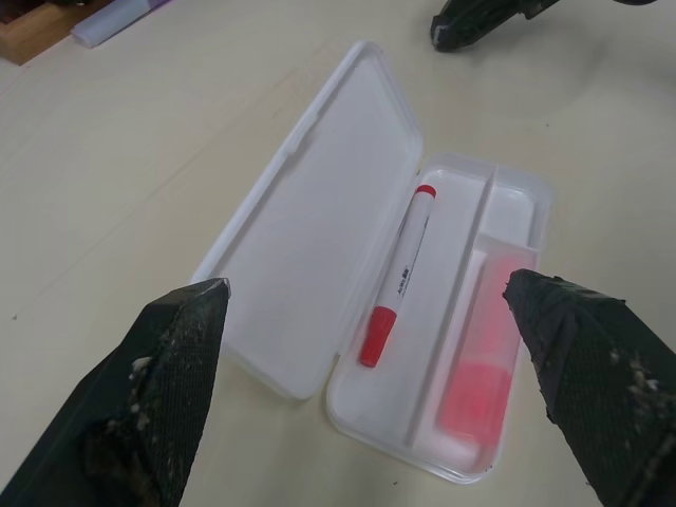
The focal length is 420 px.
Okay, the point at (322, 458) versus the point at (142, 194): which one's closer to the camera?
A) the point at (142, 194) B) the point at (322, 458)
B
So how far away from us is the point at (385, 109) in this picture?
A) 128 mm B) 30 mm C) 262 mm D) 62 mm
C
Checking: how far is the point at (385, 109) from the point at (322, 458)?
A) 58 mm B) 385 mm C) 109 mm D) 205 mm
D
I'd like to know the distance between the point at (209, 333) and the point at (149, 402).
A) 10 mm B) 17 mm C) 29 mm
C
